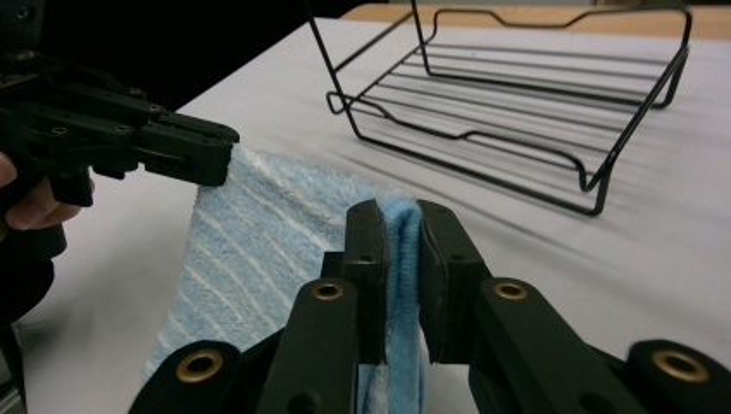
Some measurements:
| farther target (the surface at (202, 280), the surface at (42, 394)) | The surface at (42, 394) |
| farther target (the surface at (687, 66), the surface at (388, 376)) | The surface at (687, 66) |
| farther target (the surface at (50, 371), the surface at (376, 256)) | The surface at (50, 371) |
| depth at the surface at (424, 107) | 33.5 cm |
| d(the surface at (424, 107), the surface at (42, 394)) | 35.0 cm |
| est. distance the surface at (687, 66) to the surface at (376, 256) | 31.8 cm |
